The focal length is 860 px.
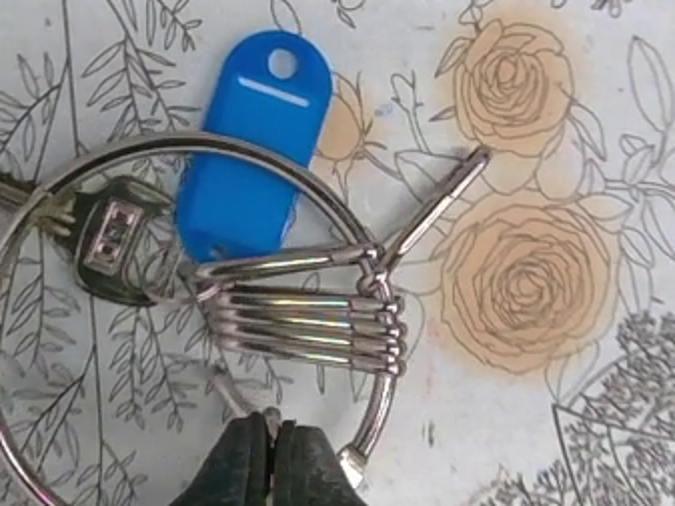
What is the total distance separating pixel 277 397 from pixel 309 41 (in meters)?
0.074

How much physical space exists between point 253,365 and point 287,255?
0.026m

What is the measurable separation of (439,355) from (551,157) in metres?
0.048

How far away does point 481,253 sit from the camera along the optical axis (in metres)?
0.188

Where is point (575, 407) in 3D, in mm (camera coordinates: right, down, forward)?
(54, 35, 195)

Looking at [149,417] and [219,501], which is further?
[149,417]

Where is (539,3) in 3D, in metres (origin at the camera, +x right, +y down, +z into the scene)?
(0.041, -0.051, 0.184)

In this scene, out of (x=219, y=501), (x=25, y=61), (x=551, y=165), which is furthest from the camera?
(x=551, y=165)

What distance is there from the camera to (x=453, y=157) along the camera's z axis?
0.184m

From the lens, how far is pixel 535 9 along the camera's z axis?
184 mm

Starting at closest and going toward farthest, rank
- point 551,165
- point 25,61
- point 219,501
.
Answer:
point 219,501 → point 25,61 → point 551,165

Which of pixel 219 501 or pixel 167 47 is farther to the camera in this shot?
pixel 167 47

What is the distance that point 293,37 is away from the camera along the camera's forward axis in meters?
0.172

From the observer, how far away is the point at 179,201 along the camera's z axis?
0.565 feet

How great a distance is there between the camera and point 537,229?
189 millimetres

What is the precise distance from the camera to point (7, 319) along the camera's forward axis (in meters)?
0.172

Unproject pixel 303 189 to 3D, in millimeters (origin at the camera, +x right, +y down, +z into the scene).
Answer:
(-7, -12, 173)

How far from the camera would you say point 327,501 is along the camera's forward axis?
0.101 meters

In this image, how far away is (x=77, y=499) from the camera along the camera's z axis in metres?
0.178

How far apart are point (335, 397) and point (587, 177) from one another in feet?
0.236

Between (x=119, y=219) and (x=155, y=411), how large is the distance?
1.62 inches

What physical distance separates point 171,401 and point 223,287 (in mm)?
28

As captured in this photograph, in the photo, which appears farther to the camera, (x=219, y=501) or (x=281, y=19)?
(x=281, y=19)
